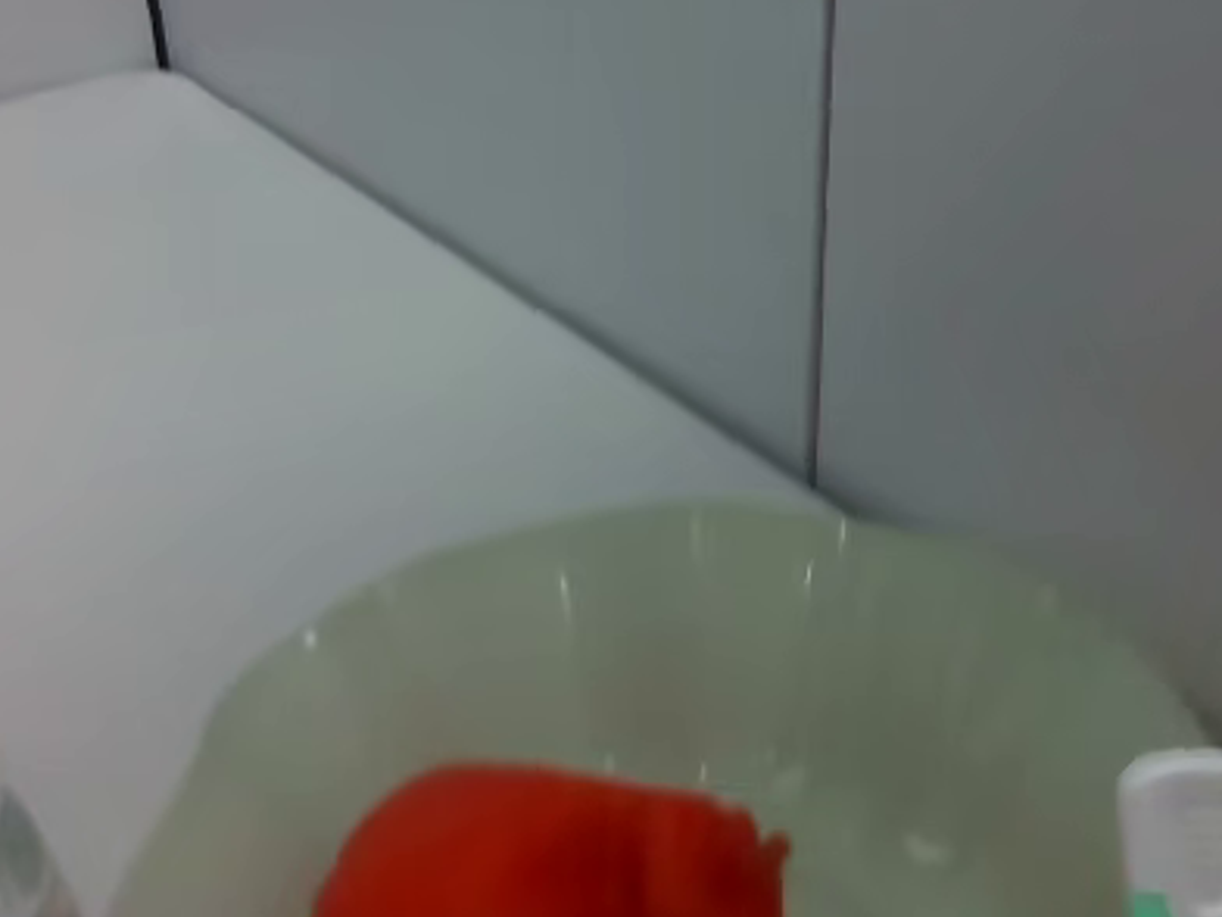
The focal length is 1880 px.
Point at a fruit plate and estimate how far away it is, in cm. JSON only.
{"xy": [911, 712], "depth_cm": 43.8}
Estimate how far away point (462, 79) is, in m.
0.636
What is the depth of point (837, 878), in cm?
42.2
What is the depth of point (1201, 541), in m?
0.444
